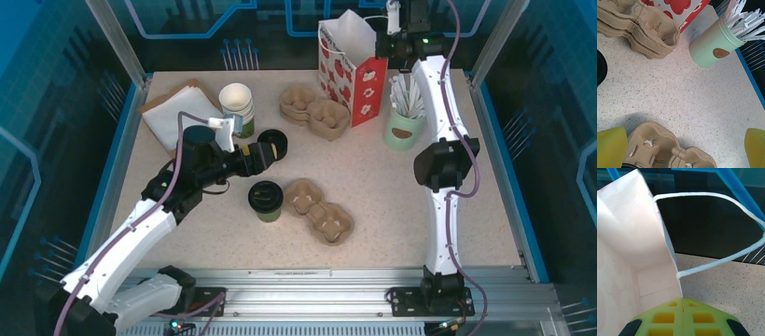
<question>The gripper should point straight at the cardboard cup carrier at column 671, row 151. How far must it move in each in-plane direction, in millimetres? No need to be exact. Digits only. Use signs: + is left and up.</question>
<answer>[28, -201]</answer>
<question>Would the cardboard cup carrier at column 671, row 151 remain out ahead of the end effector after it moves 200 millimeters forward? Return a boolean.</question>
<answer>false</answer>
